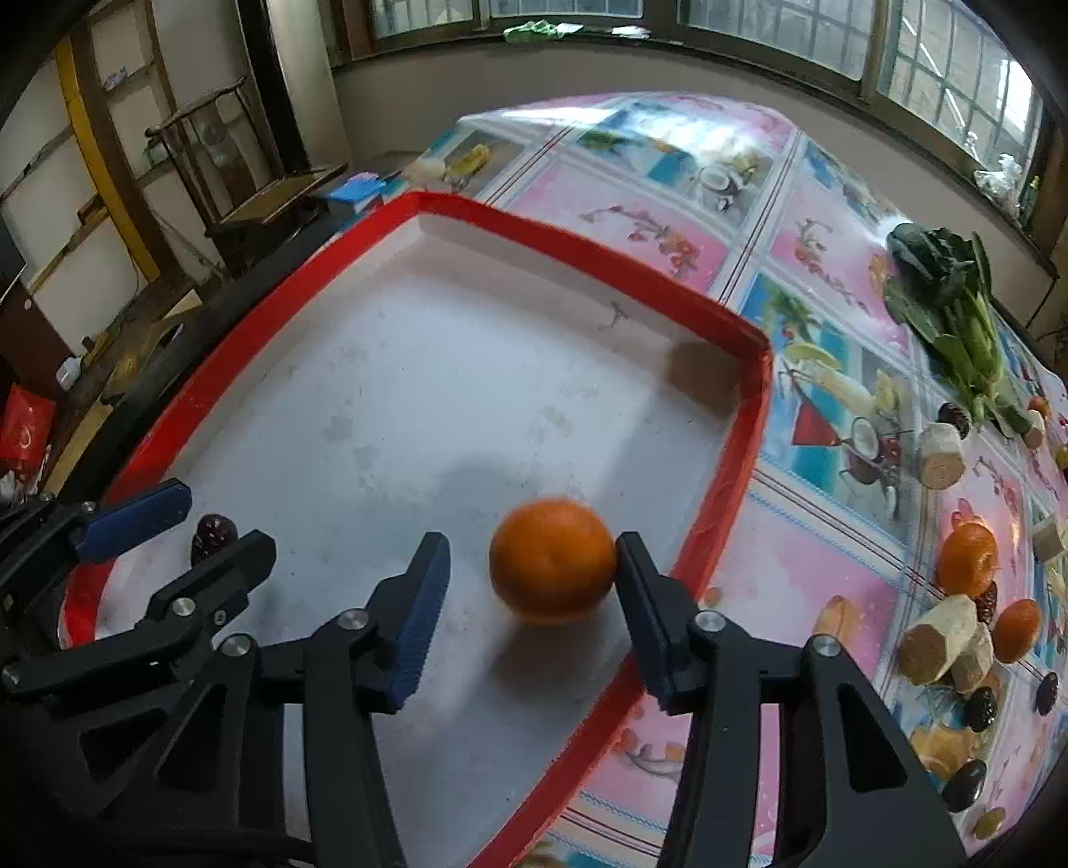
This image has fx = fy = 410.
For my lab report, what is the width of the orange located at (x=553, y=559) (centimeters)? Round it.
3 cm
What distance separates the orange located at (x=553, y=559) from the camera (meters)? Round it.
0.10 m
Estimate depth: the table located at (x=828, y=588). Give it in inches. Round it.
5 in
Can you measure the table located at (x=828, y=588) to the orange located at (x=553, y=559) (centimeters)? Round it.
11 cm
